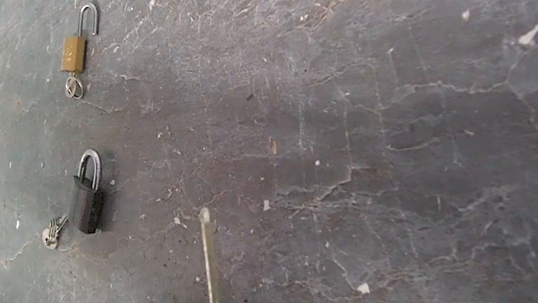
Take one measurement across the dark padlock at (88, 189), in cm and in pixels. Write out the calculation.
Physical span ~ 5.6 cm
Opposite edges: (85, 233), (91, 150)
Span in pixels = sqrt((91 - 85)**2 + (233 - 150)**2) = 83 px
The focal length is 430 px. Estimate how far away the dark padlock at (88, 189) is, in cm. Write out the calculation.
Distance = focal length * physical span / span in pixels = 430 * 5.6 / 83 = 29.0 cm
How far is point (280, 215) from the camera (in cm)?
18.7
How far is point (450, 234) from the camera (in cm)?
13.8
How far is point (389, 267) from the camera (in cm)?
15.2
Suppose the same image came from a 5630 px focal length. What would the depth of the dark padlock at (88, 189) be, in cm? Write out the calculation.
Distance = focal length * physical span / span in pixels = 5630 * 5.6 / 83 = 379.9 cm
